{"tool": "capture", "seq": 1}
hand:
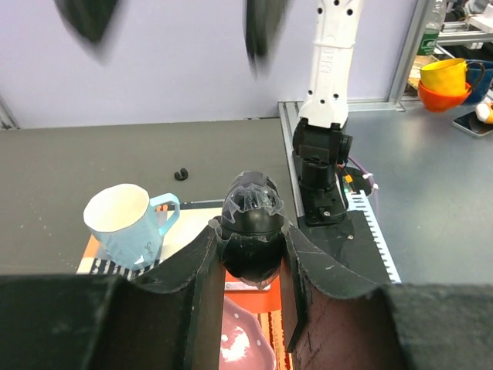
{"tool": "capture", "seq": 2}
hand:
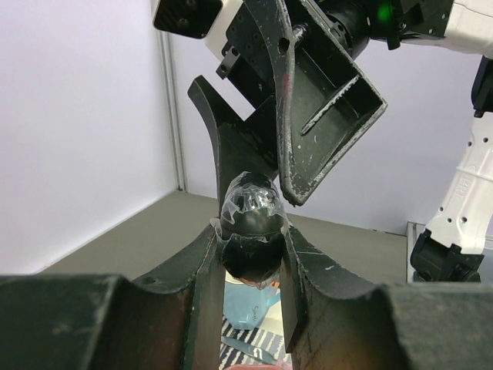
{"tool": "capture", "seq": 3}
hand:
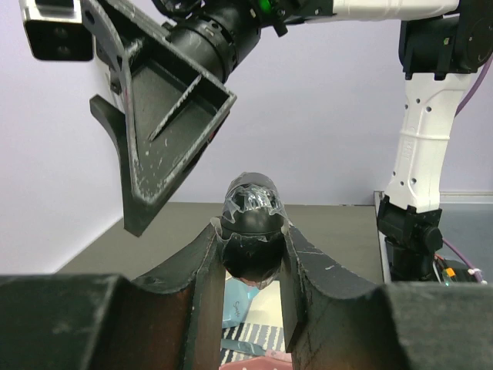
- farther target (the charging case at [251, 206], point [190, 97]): point [190, 97]
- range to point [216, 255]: 10.4 centimeters
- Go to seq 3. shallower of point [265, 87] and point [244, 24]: point [244, 24]
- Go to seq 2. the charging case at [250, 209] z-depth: 10.4 centimeters
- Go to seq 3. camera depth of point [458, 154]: 71.6 centimeters
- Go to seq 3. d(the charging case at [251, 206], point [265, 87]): 72.1 centimeters
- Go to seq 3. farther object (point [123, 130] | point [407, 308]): point [123, 130]
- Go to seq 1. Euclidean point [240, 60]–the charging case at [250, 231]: 68.1 centimeters
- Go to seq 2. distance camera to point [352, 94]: 17.0 centimeters
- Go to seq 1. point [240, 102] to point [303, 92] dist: 16.6 centimeters
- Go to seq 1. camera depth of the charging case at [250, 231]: 10.8 centimeters
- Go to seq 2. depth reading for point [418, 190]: 75.3 centimeters
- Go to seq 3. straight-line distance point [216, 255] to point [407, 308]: 7.8 centimeters
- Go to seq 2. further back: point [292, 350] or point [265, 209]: point [265, 209]
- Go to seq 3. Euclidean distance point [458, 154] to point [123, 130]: 76.9 centimeters
